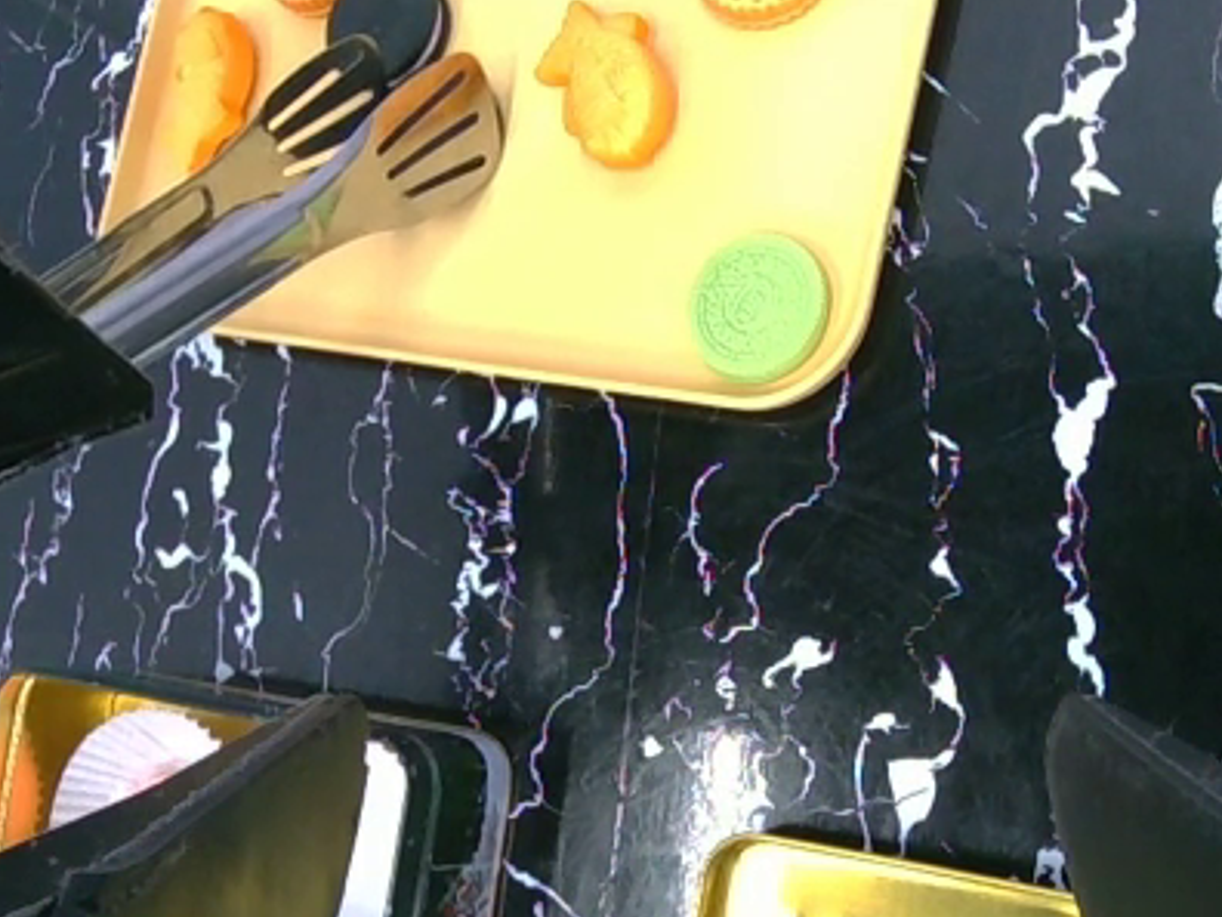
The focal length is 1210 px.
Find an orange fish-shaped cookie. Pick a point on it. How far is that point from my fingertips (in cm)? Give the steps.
Where the fingertips would meet: at (701, 727), depth ≈ 14.9 cm
Orange fish-shaped cookie: at (618, 84), depth ≈ 37.5 cm
Ahead = object depth − fingertip depth = 37.5 − 14.9 = 22.6 cm
Right of the fingertips ≈ -2.9 cm
Down from the fingertips ≈ -17.0 cm
Total distance = √(ahead² + right² + down²) = √(22.6² + (-2.9)² + (-17.0)²) = 28.4 cm
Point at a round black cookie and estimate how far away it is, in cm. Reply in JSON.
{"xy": [390, 1], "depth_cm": 42.1}
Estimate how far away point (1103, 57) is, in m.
0.341
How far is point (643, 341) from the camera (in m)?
0.382
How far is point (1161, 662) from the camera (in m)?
0.318
